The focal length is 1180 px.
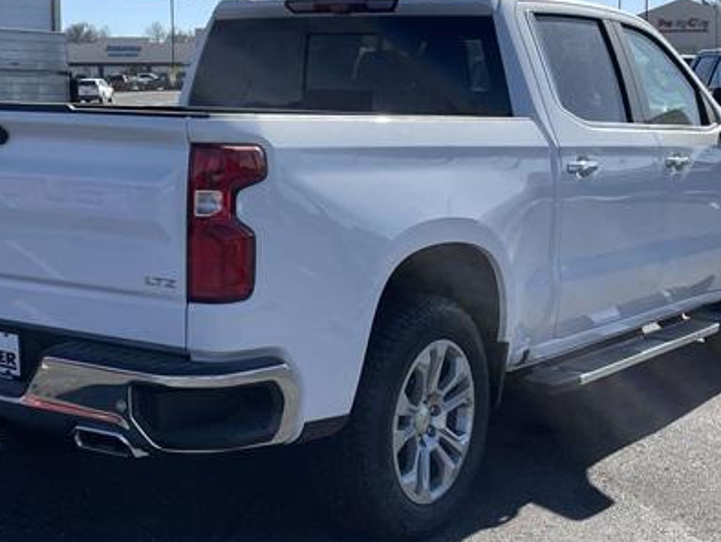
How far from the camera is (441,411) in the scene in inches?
178

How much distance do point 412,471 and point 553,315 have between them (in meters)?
1.02

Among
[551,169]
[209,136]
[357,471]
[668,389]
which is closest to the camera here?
[209,136]

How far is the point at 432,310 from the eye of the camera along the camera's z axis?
429cm

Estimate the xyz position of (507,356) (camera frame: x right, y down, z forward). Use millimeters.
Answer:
(587, 338, 4781)

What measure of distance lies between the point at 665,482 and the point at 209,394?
7.89 ft

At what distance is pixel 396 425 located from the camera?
13.9 ft

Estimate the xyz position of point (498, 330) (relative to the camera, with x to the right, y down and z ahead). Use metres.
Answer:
(0.54, 0.23, 4.72)

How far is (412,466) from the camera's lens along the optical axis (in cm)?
442

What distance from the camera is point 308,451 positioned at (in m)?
4.17

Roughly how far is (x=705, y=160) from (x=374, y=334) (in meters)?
2.83

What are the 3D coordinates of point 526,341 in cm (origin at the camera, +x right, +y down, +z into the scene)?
(67, 29, 489)

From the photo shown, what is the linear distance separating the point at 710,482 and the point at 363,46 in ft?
7.99

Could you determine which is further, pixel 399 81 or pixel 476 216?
pixel 399 81

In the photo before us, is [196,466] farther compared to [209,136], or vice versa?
[196,466]

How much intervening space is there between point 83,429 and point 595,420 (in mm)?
3217

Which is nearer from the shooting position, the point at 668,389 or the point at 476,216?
the point at 476,216

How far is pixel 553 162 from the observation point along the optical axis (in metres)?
4.88

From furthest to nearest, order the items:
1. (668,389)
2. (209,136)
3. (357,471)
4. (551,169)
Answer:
(668,389)
(551,169)
(357,471)
(209,136)

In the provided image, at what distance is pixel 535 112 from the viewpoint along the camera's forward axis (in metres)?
4.91

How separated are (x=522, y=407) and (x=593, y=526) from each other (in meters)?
1.78

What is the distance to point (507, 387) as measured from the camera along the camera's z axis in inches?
202

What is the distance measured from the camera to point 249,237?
3524 millimetres
